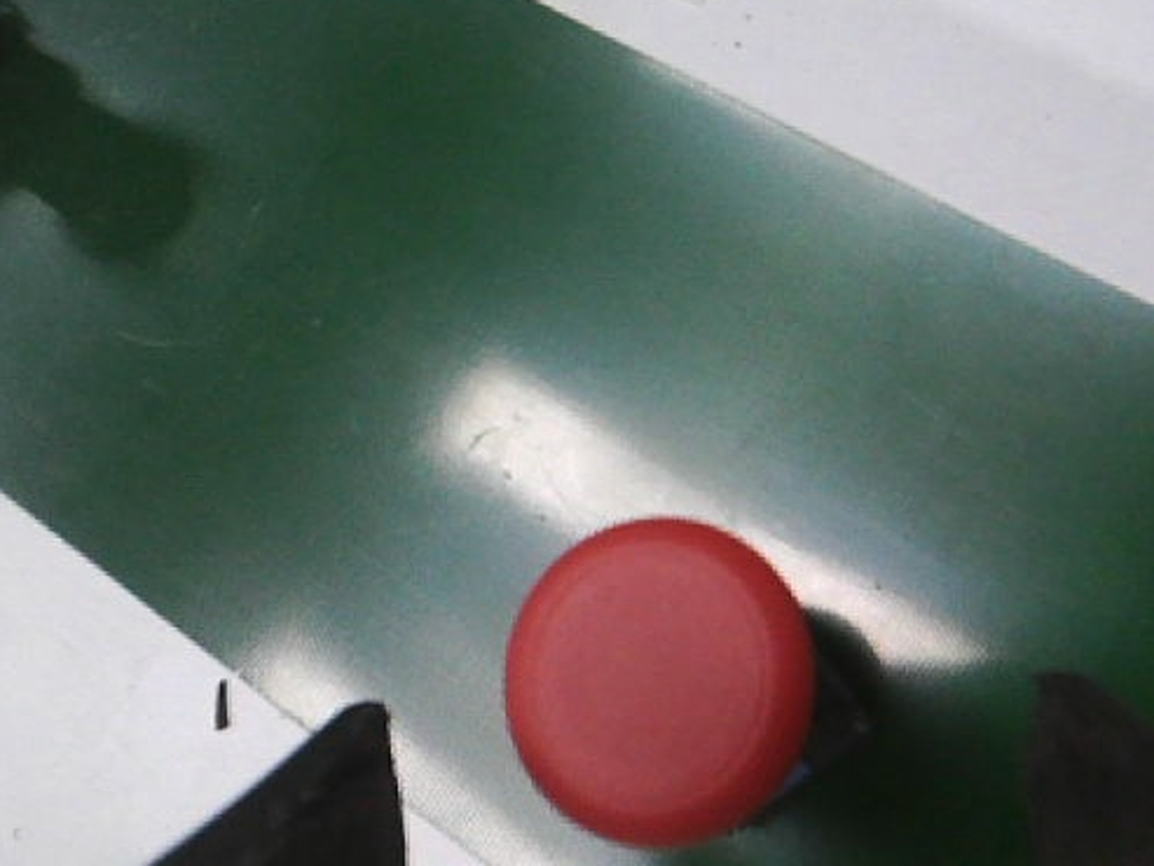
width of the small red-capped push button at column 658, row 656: 3.5 cm
